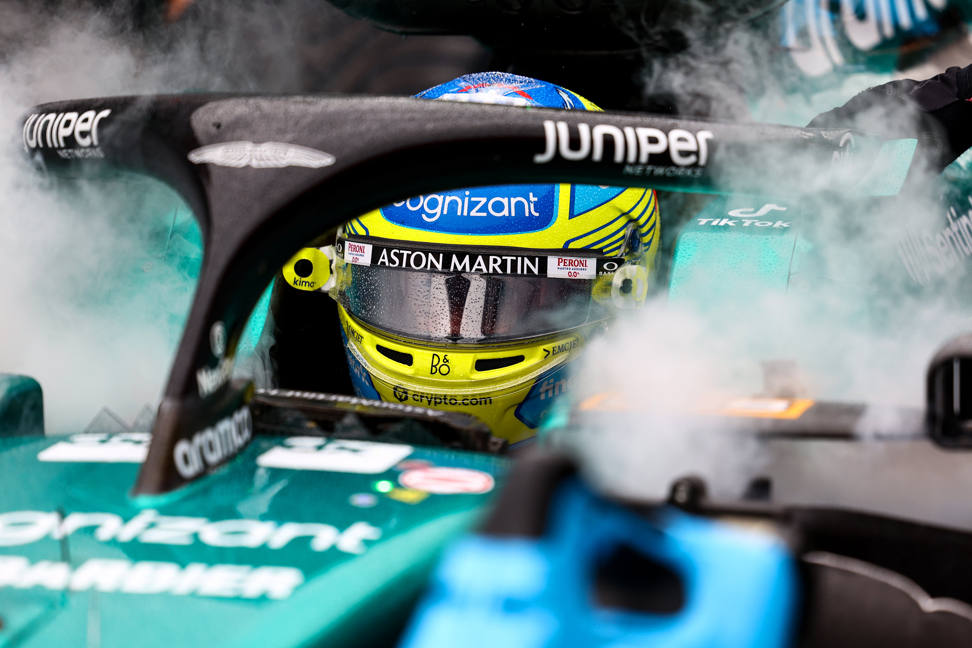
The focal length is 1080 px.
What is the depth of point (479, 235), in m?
0.883
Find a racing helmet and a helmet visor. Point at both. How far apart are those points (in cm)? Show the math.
Racing helmet: at (491, 283), depth ≈ 88.7 cm
Helmet visor: at (469, 291), depth ≈ 89.0 cm
Gap in the image plane ≈ 1.9 cm
Depth gap = 89.0 - 88.7 = 0.3 cm
Straight-line distance = √(gap in the image plane² + depth gap²) = √(1.9² + 0.3²) = 1.9 cm
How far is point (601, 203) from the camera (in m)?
0.921
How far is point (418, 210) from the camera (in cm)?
90.3
